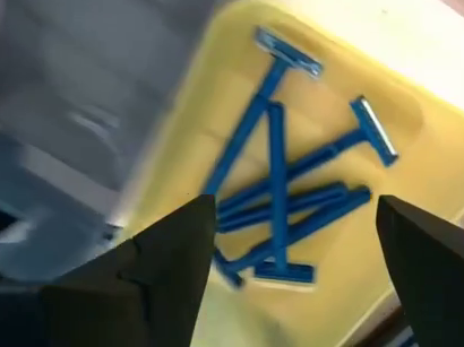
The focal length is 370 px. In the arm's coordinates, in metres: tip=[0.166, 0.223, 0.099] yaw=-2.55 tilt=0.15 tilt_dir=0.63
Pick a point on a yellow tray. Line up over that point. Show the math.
Yellow tray: pixel (431, 156)
Going straight down, the gripper lands at: (310, 109)
Offset right in the picture ~ 0.072 m
Offset up in the picture ~ -0.025 m
Picture right, in the arm's axes = (cos(yaw), sin(yaw)) = (cos(-2.55), sin(-2.55)) = (-0.830, -0.558)
Picture up, in the arm's axes = (-sin(yaw), cos(yaw)) = (0.558, -0.830)
Move = offset right * picture right + offset up * picture up = 0.072 * (-0.830, -0.558) + (-0.025) * (0.558, -0.830) = (-0.074, -0.019) m
Goal = tip + move = (0.166, 0.223) + (-0.074, -0.019) = (0.092, 0.204) m
Distance to move = sqrt((-0.074)**2 + (-0.019)**2) = 0.076 m
Lined up already (within 0.02 m)? 0.076 >= 0.02, so no
